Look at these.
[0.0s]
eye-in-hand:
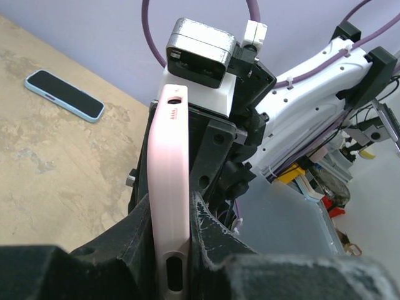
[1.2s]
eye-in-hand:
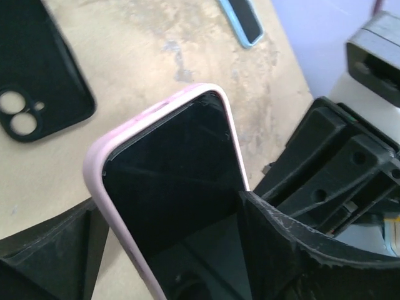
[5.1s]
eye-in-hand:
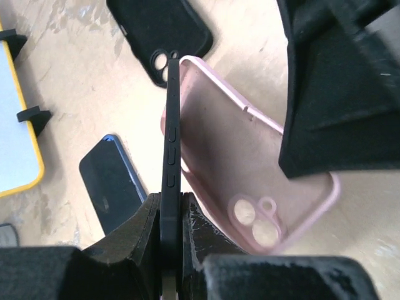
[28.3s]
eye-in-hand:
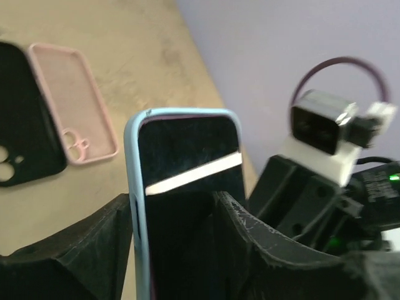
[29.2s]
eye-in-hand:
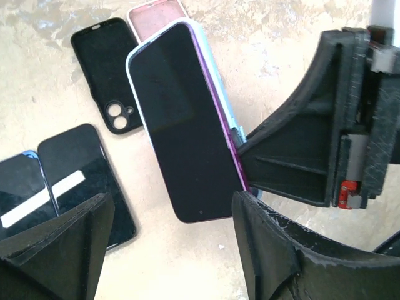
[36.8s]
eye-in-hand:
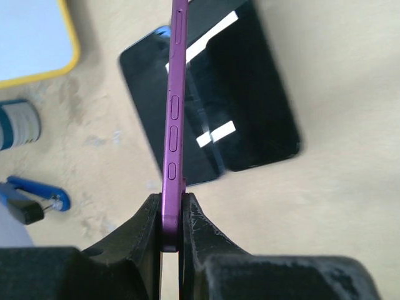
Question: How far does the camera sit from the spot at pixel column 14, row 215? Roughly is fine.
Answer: 36 cm

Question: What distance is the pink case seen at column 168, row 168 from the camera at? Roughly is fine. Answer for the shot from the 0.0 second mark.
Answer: 8 cm

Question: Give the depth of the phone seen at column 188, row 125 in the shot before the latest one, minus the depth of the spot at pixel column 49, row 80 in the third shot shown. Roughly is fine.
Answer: -18 cm

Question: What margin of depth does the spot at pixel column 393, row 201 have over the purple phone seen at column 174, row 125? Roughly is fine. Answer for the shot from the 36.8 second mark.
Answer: 8 cm

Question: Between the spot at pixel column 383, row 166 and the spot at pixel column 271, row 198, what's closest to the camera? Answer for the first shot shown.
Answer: the spot at pixel column 271, row 198

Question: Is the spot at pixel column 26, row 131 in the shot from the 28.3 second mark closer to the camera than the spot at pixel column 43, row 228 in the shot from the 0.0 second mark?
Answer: yes

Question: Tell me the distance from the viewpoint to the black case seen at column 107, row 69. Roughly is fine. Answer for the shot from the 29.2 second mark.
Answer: 33 cm

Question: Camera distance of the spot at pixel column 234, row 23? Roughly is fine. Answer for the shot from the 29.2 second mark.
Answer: 37 cm

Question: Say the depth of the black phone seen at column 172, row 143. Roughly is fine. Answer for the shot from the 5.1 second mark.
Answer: 13 cm

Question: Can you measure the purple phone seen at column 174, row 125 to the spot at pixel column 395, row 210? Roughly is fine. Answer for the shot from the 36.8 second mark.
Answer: 18 cm

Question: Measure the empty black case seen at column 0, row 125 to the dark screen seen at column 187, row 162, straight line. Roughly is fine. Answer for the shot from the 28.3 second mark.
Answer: 22 cm

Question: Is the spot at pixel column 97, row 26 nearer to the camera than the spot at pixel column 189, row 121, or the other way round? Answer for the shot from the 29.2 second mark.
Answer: the spot at pixel column 189, row 121

